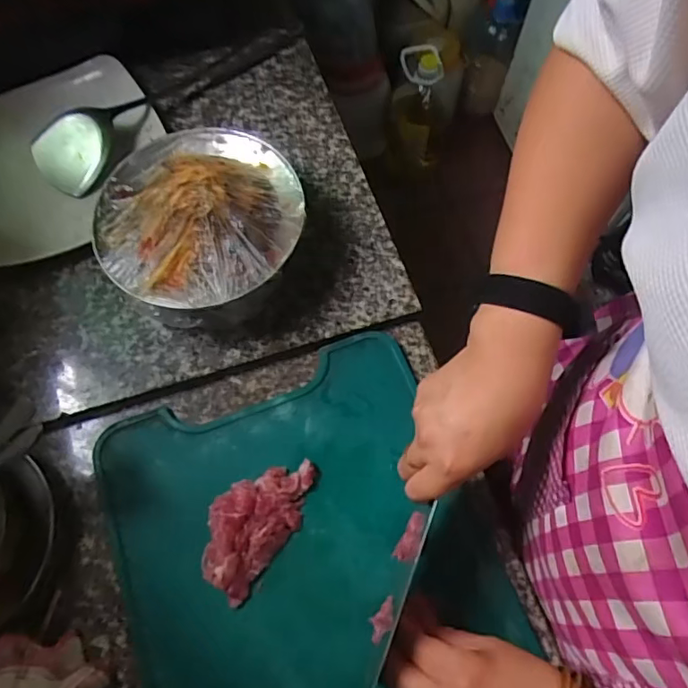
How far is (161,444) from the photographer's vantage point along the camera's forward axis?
1.587 feet

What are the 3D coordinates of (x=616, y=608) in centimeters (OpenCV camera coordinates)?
(14.8, 14.3, 29.2)

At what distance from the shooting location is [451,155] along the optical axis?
1.605m

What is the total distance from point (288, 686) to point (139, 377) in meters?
0.288

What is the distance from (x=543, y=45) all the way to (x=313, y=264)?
52.73 inches

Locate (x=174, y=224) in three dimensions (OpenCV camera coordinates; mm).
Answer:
(-146, -103, 463)

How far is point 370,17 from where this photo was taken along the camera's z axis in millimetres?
1361

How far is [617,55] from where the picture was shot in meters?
0.292

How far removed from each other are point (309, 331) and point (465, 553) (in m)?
0.240

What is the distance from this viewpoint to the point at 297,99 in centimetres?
64.3

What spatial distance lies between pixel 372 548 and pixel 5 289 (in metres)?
0.428

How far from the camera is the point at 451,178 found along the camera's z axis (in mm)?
1624

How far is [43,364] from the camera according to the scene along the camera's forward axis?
19.89 inches

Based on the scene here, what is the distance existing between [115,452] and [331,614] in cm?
23.5

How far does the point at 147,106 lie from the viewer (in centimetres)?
60.7

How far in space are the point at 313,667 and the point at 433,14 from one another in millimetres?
1725

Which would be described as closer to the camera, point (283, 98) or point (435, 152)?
point (283, 98)

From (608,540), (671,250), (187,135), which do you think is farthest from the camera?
(187,135)

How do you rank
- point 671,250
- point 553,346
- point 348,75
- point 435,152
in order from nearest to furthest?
point 671,250 < point 553,346 < point 348,75 < point 435,152

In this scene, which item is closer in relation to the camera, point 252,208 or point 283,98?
point 252,208

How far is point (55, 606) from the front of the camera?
1.443 ft

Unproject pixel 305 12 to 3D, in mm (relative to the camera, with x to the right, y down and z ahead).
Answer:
(-88, -765, 1241)

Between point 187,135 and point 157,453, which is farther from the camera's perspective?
point 187,135
